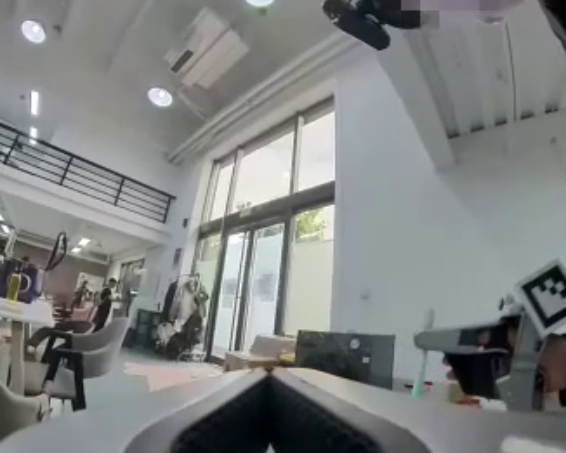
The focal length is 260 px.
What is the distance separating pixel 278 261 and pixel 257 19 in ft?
13.209

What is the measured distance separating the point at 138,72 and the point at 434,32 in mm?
6066

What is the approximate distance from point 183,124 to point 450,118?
6.138 metres

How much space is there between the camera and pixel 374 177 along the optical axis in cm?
286.1

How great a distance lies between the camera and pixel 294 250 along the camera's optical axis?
3779 millimetres

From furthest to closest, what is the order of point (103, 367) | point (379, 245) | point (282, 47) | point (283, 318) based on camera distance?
point (282, 47)
point (283, 318)
point (379, 245)
point (103, 367)

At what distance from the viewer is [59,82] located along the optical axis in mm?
4518

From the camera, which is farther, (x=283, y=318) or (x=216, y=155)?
(x=216, y=155)

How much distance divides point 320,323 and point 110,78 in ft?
23.231

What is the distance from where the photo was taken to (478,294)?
6.024 feet

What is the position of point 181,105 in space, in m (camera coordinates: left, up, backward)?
(2.393, 2.917, -5.751)

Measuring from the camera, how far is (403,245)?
240.6cm

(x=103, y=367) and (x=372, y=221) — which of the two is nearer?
(x=103, y=367)

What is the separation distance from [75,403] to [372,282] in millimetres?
2471

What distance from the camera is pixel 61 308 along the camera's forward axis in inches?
251.61

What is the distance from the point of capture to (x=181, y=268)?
5208mm

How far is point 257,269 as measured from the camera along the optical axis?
418.4cm

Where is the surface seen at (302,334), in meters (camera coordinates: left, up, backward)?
(-0.150, -0.803, -1.854)

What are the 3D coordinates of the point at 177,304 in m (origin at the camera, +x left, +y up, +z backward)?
(1.858, -1.370, -4.315)

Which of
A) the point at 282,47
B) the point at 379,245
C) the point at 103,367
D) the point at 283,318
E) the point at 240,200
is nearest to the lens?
the point at 103,367

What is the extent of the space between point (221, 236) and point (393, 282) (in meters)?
3.456

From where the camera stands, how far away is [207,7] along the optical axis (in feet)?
11.518

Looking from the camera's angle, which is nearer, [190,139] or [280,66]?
[280,66]
